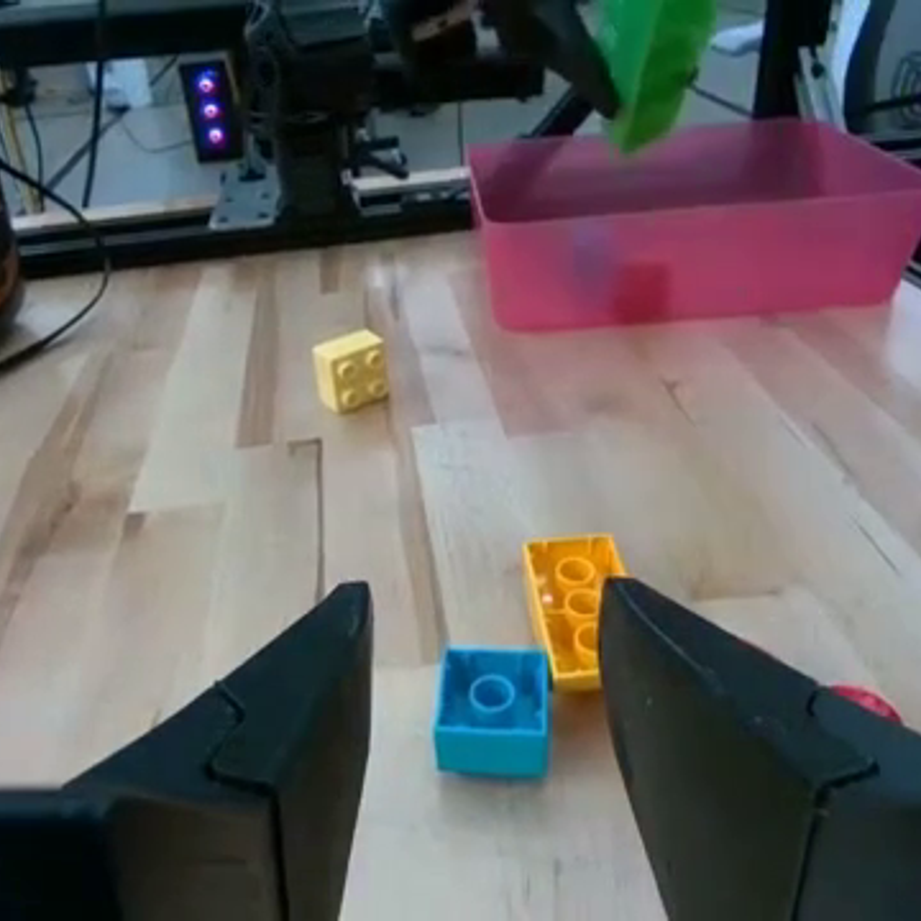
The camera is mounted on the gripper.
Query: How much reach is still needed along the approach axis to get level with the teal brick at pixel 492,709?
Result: Roughly 0.102 meters
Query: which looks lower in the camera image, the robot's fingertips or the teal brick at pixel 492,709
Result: The teal brick at pixel 492,709
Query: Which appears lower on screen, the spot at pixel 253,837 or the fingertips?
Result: The spot at pixel 253,837
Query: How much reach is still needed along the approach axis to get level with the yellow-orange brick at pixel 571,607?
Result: Roughly 0.140 meters
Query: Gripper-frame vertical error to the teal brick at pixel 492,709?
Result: 0.090 meters down
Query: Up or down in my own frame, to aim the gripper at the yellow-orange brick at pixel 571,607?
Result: Down
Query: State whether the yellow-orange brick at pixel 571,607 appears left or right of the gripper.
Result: Right
